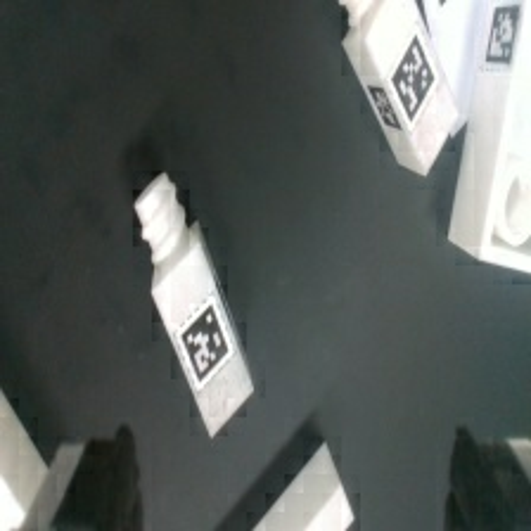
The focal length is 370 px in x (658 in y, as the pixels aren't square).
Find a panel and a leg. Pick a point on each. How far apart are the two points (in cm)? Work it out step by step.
Panel: pixel (498, 190), depth: about 24.3 cm
Leg: pixel (190, 309), depth: about 20.6 cm
Difference in the image plane: about 19.6 cm
Depth difference = 24.3 - 20.6 = 3.7 cm
Total distance = sqrt(difference in the image plane^2 + depth difference^2) = sqrt(19.6^2 + 3.7^2) = 19.9 cm
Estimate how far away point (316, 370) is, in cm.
26.5
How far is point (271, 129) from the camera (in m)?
0.230
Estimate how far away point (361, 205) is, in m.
0.253
